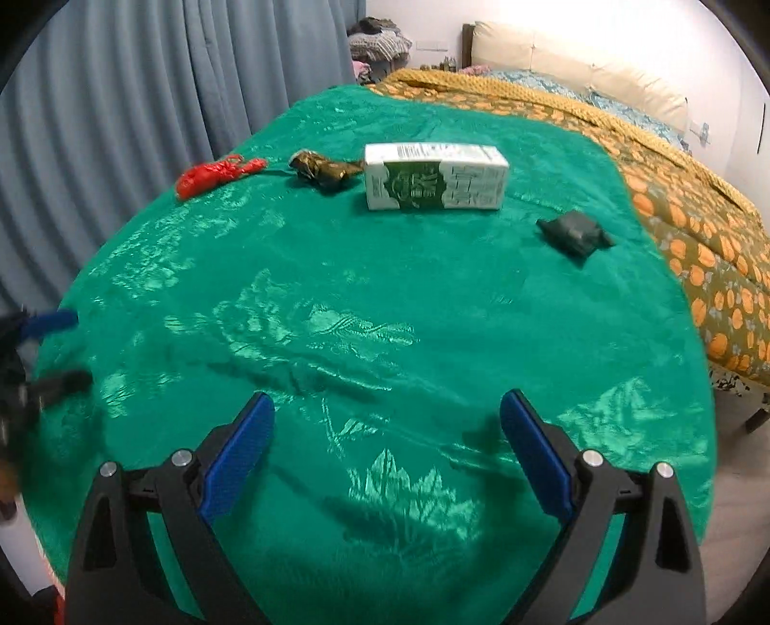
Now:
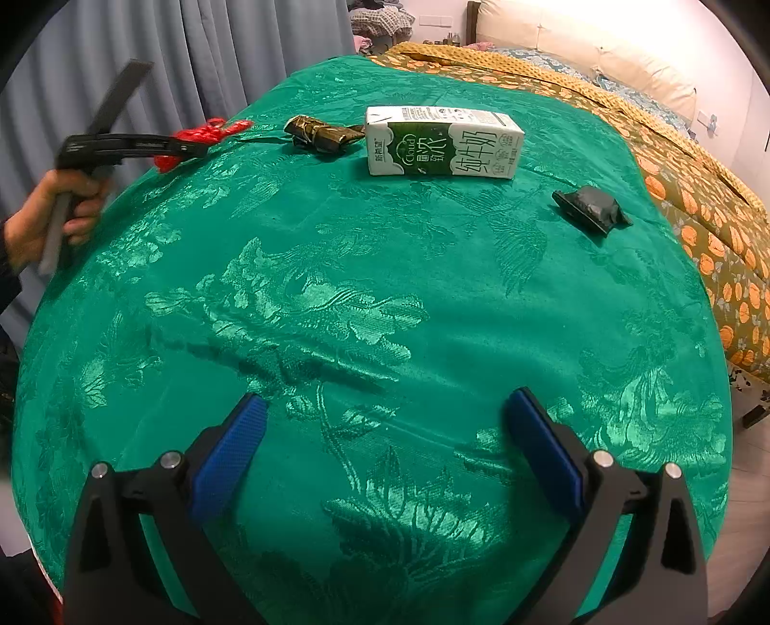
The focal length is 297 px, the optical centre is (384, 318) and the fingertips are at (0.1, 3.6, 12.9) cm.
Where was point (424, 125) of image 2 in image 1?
[416, 163]
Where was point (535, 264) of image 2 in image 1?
[517, 288]
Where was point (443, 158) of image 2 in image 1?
[435, 193]
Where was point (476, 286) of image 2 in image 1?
[463, 310]
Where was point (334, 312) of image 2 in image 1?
[337, 335]
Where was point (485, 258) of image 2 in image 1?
[471, 285]
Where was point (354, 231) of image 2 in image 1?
[355, 264]
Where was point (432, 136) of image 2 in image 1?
[424, 173]
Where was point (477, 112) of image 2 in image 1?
[466, 147]
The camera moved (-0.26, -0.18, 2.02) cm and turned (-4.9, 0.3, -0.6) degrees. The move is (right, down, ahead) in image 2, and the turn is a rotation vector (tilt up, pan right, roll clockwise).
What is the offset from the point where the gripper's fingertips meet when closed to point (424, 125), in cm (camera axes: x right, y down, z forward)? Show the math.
Same point in image 1: (416, 163)
Lens distortion: too large to triangulate
Depth by eye ≈ 17.3 cm
Right of the camera ≈ 2.8 cm
Down from the camera ≈ -13.4 cm
Offset = (right, down, depth) - fingertips = (2.8, -13.4, 17.3) - (0.1, 3.6, 12.9) = (2.7, -17.0, 4.4) cm
If I closed now, would that point be between the fingertips? no
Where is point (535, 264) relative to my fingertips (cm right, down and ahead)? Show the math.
Same point in image 1: (517, 288)
Lens distortion: too large to triangulate
Depth by eye ≈ 15.2 cm
Right of the camera ≈ 8.6 cm
Down from the camera ≈ -3.1 cm
Offset = (right, down, depth) - fingertips = (8.6, -3.1, 15.2) - (0.1, 3.6, 12.9) = (8.5, -6.7, 2.3) cm
If I closed now, would that point be between the fingertips? no
